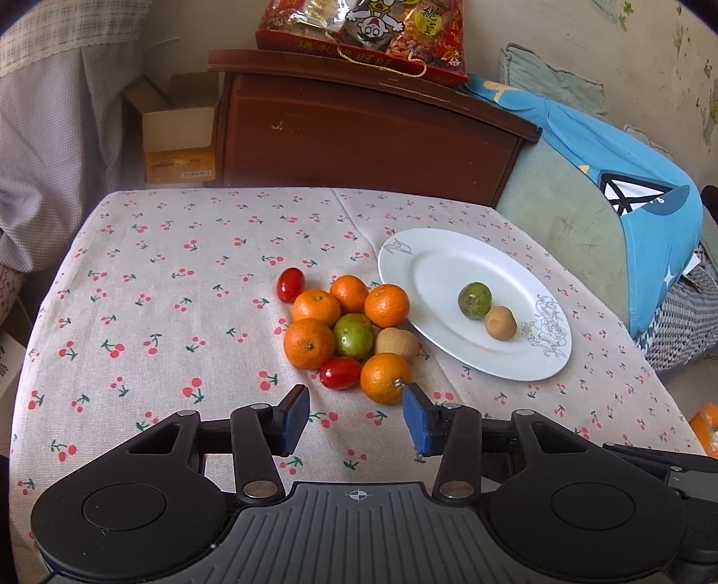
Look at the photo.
**Question:** Please tell me the depth of the cardboard box at (178, 120) as seen from the camera.
**Answer:** 40.2 cm

**Question:** Check whether the width of the red cherry tomato at (340, 372) is under 5 cm.
**Answer:** yep

**Question:** Need the farther of the green fruit at (475, 298) and the white plate at (432, 264) from the camera.
**Answer:** the white plate

